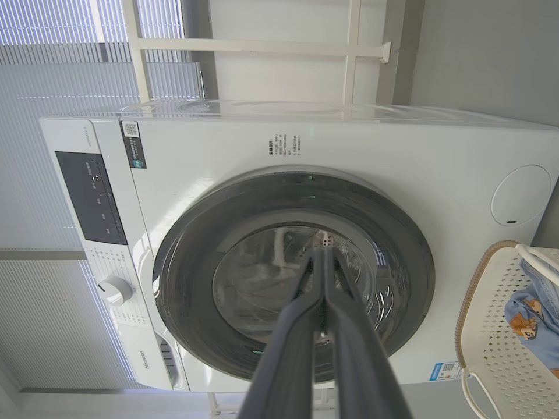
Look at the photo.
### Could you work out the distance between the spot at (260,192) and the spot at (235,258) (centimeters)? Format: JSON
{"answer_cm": 15.8}

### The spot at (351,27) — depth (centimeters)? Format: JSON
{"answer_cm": 101.1}

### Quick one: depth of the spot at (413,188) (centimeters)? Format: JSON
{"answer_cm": 41.2}

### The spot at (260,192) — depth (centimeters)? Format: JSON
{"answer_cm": 37.4}

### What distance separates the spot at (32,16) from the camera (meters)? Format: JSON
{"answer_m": 1.098}

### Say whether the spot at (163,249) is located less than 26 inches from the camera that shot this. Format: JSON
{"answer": true}

